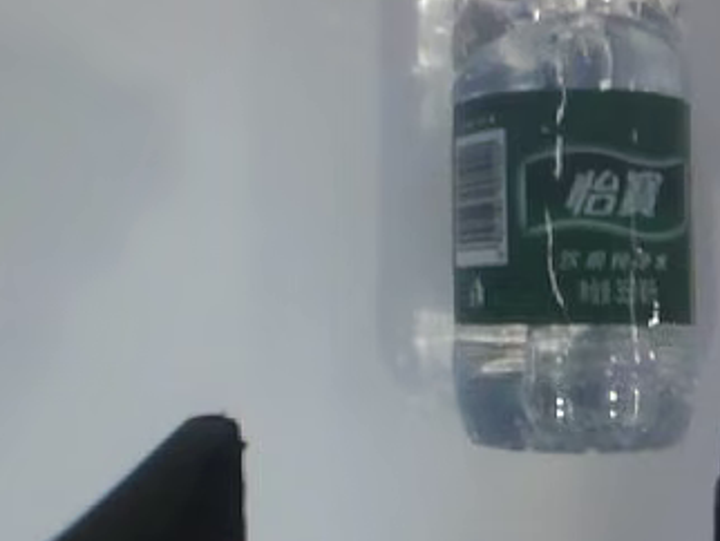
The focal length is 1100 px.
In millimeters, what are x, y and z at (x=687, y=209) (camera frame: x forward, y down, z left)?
(258, -15, -79)

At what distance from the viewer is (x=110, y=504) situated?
102 mm

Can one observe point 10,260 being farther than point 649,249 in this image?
Yes

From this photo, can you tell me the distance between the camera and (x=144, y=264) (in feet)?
1.001

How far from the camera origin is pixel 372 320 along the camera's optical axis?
0.303 metres

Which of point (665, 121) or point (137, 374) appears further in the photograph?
point (137, 374)

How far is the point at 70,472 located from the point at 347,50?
0.444 feet

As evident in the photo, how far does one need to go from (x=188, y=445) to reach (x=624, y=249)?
15.5cm

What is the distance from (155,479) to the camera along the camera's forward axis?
10.5 centimetres

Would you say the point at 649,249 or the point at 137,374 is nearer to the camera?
the point at 649,249

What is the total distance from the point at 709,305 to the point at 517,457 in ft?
0.224

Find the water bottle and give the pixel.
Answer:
(573, 106)

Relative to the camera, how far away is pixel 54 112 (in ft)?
1.005

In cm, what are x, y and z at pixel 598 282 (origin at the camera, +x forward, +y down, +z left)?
(24.5, 0.3, -5.4)

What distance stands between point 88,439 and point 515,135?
5.59 inches

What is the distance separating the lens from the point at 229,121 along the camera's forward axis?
1.001 ft

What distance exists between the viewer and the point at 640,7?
0.823 ft

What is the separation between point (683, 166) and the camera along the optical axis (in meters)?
0.256
